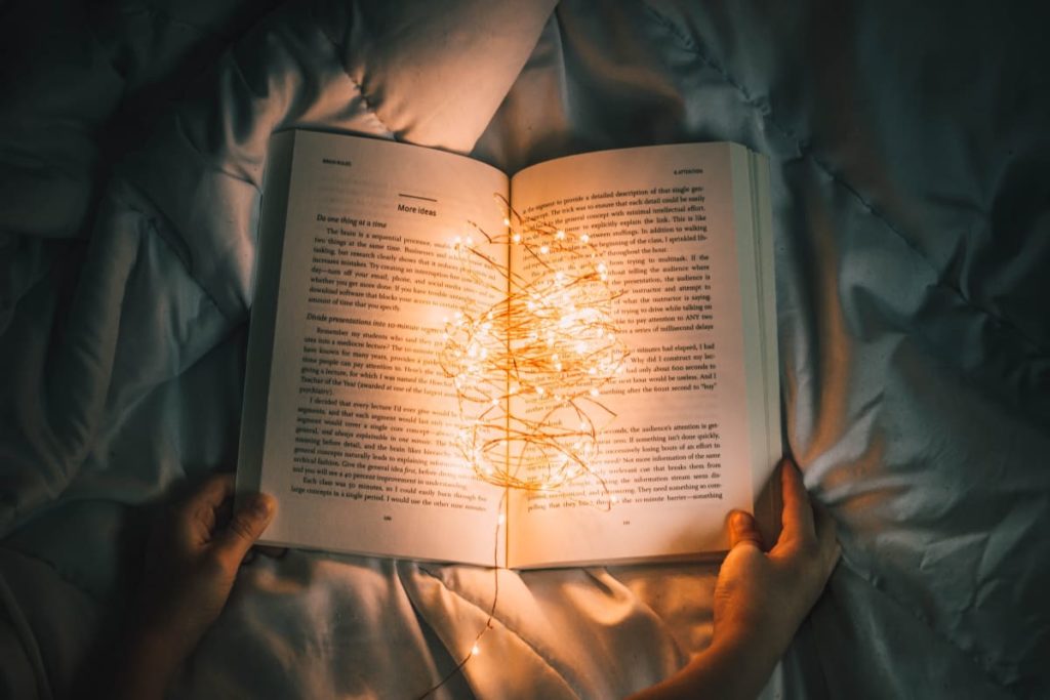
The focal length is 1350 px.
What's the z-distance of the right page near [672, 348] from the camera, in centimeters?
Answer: Approximately 70 centimeters.
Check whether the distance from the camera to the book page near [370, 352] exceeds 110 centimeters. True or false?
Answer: False.
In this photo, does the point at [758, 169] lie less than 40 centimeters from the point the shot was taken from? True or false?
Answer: False.
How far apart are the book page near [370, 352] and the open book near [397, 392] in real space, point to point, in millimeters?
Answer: My estimate is 25 millimeters.
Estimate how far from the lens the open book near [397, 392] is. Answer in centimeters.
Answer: It's about 70 centimeters away.
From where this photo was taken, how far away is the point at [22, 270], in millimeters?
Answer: Roughly 696 millimeters.
